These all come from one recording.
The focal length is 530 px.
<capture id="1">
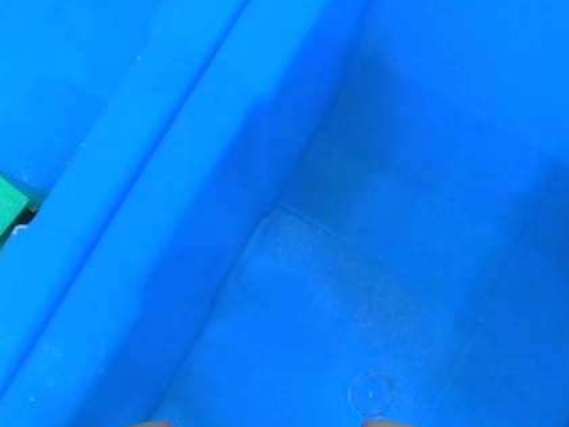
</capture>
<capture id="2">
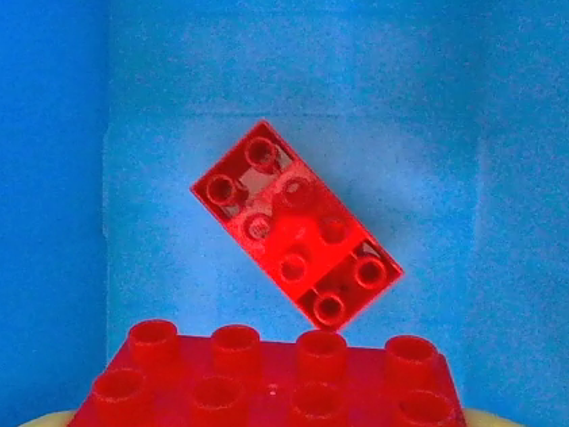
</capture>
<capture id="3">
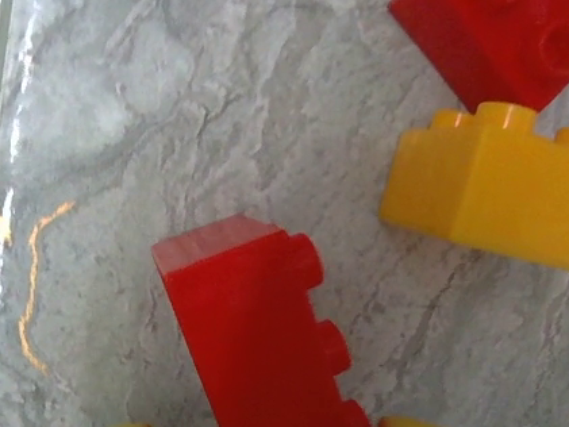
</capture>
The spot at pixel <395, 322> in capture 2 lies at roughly 17.7 centimetres from the camera.
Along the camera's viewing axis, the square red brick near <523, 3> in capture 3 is 9.4 centimetres out.
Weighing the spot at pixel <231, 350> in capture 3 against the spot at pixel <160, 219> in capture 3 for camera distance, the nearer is the spot at pixel <231, 350> in capture 3.
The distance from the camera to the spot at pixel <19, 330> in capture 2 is 13.1 centimetres.
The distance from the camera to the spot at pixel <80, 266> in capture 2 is 16.4 centimetres.
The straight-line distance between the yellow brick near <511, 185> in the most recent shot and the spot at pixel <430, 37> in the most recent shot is 3.5 centimetres.
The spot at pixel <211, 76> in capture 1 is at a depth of 8.5 centimetres.
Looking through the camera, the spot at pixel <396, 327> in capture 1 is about 18.7 centimetres away.
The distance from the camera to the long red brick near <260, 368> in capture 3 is 7.9 centimetres.
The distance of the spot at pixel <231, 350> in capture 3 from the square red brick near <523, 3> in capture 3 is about 7.6 centimetres.
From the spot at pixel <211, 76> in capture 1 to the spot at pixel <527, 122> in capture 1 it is 14.5 centimetres.
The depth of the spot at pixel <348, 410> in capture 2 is 8.1 centimetres.
